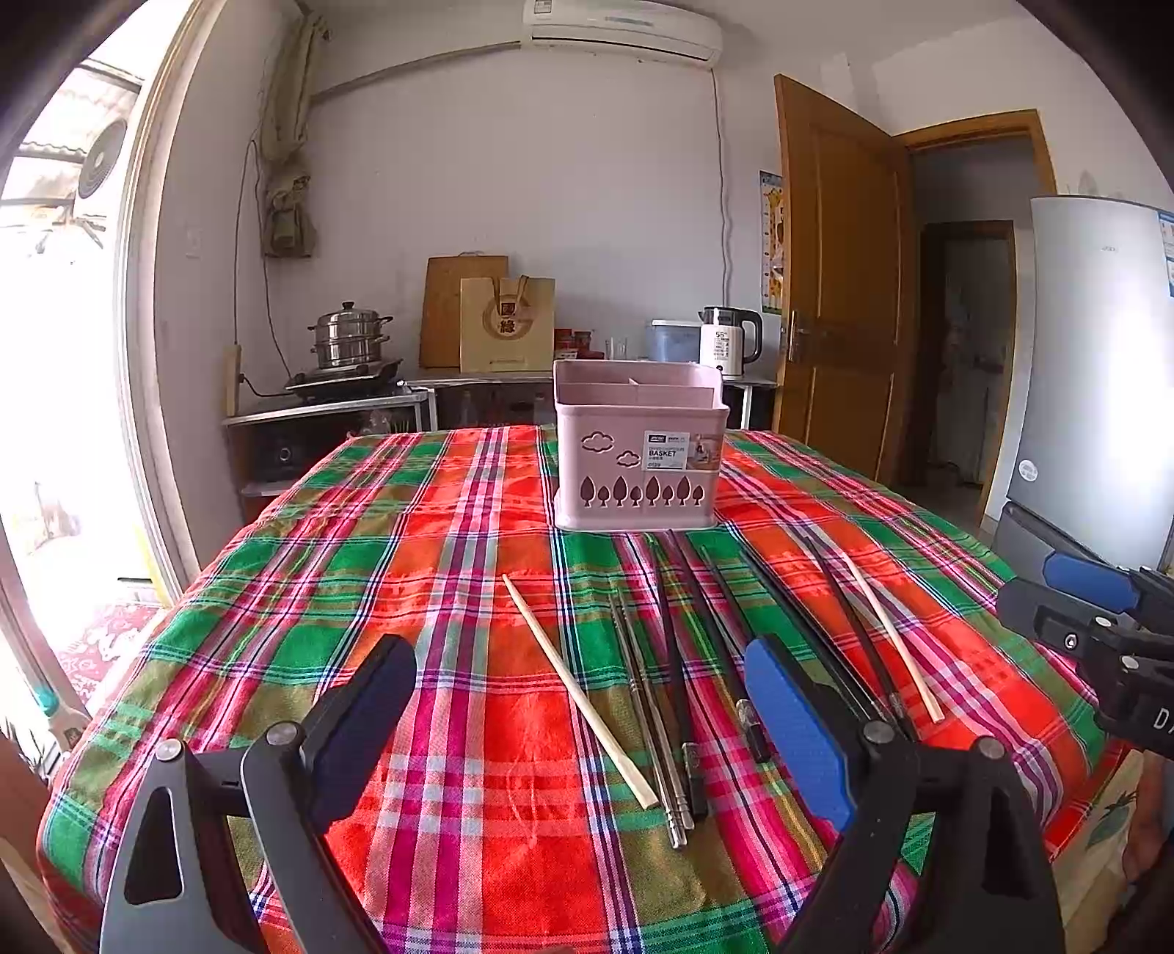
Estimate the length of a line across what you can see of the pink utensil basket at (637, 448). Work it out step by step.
True span ≈ 14.1 cm
Edges: (558, 446), (723, 444)
Span in pixels = √((723 − 558)² + (446 − 444)²) = 165 px
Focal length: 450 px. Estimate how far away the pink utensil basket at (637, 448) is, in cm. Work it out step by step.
Depth = focal length × true span ÷ span in pixels = 450 × 14.1 ÷ 165 = 38.5 cm
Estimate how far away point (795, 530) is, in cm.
39.3
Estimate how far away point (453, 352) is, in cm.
156.7
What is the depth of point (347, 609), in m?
0.276
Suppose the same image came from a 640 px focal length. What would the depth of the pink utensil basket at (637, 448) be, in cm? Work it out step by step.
Depth = focal length × true span ÷ span in pixels = 640 × 14.1 ÷ 165 = 54.7 cm
